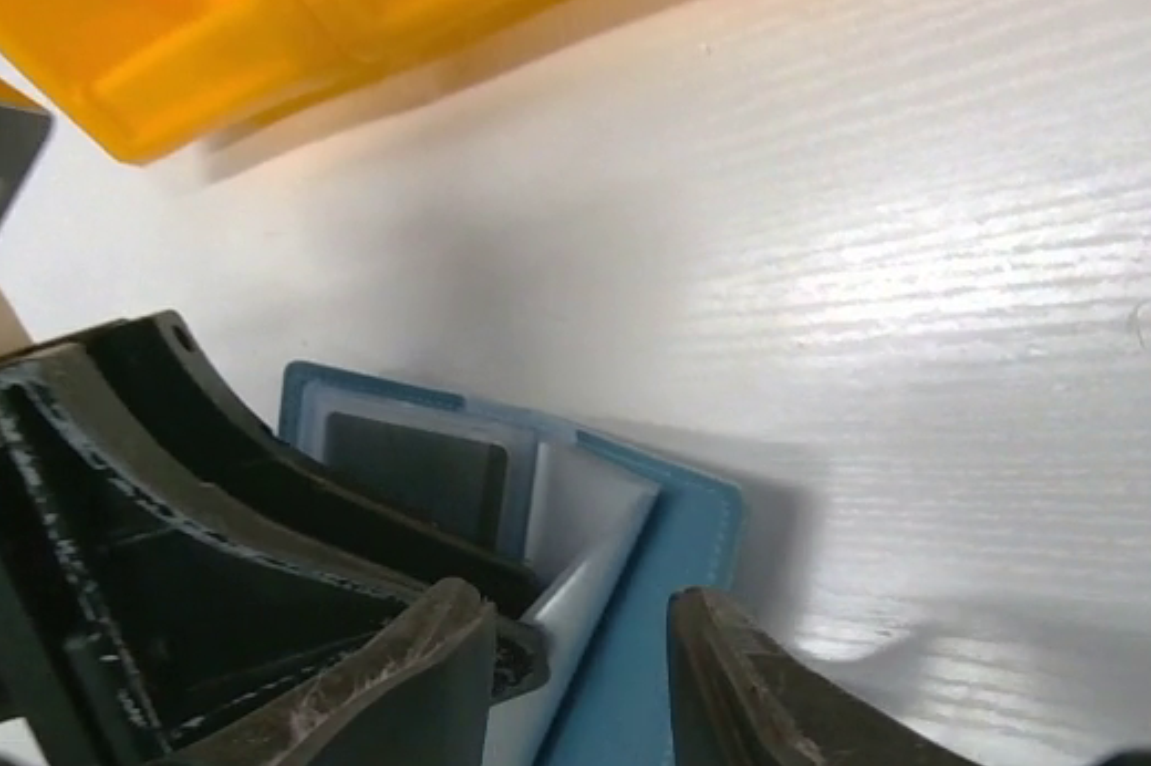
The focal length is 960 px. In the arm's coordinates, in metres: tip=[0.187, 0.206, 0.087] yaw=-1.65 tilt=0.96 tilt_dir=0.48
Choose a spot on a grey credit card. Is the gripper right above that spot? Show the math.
Grey credit card: pixel (415, 470)
Where the gripper would land: (807, 542)
Error right in the picture: about -0.107 m
Error up in the picture: about 0.013 m
Picture right, in the arm's axes = (cos(yaw), sin(yaw)) = (cos(-1.65), sin(-1.65)) = (-0.079, -0.997)
Picture up, in the arm's axes = (-sin(yaw), cos(yaw)) = (0.997, -0.079)
Move = error right * picture right + error up * picture up = -0.107 * (-0.079, -0.997) + 0.013 * (0.997, -0.079) = (0.021, 0.106) m
Goal = tip + move = (0.187, 0.206) + (0.021, 0.106) = (0.208, 0.312) m
Length of the move = sqrt(0.021^2 + 0.106^2) = 0.108 m
Lined up (within 0.02 m)? 0.108 >= 0.02, so no
